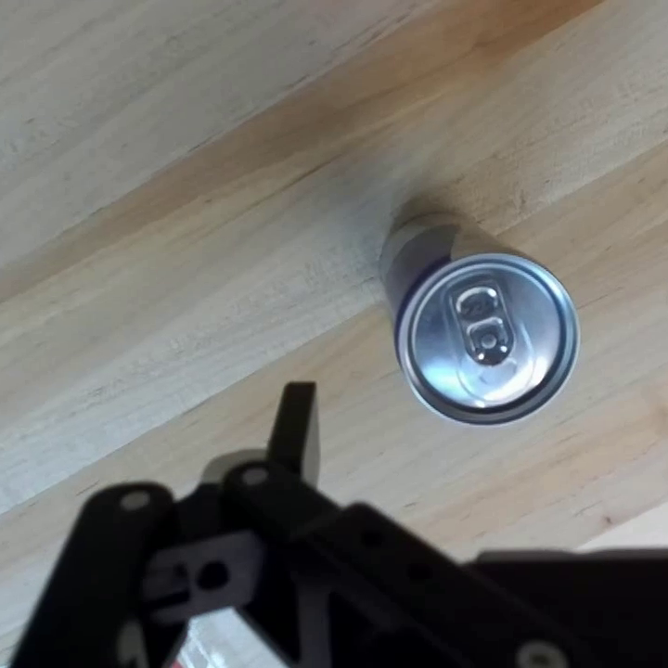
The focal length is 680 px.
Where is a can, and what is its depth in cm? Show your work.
Location: (482, 312)
Opposite edges: (394, 333), (570, 297)
Span in pixels = sqrt((570 - 394)**2 + (333 - 297)**2) = 180 px
Physical span ~ 5.0 cm
Depth = focal length * physical span / span in pixels = 680 * 5.0 / 180 = 18.9 cm
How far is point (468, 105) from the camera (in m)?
0.295
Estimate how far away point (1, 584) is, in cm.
34.4
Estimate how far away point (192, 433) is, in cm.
32.7
